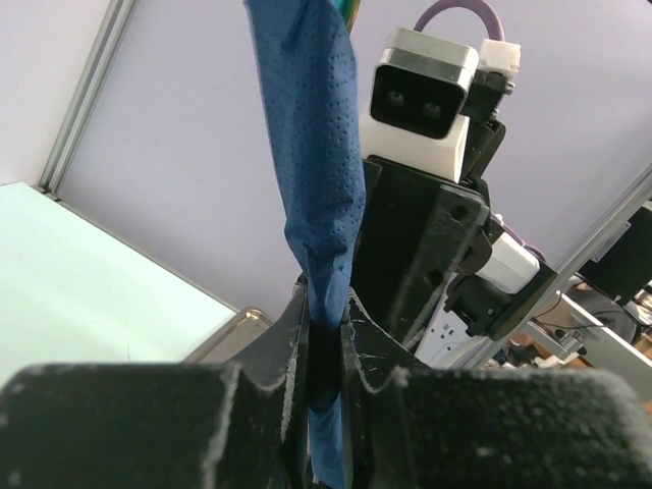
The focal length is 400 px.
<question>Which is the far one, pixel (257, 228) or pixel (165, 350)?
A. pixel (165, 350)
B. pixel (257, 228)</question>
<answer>B</answer>
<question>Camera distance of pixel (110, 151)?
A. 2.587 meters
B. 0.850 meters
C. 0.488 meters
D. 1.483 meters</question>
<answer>B</answer>
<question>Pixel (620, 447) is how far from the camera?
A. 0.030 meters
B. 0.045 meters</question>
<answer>A</answer>
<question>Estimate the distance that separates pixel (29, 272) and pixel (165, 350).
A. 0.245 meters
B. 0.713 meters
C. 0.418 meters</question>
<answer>A</answer>
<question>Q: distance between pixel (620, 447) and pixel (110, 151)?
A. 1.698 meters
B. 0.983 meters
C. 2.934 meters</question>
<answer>B</answer>
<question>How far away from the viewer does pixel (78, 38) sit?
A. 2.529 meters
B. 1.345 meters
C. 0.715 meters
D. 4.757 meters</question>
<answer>C</answer>
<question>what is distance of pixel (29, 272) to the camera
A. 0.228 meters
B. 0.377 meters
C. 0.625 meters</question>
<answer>C</answer>
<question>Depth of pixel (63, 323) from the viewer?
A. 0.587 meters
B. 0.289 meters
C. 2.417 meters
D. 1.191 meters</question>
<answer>A</answer>
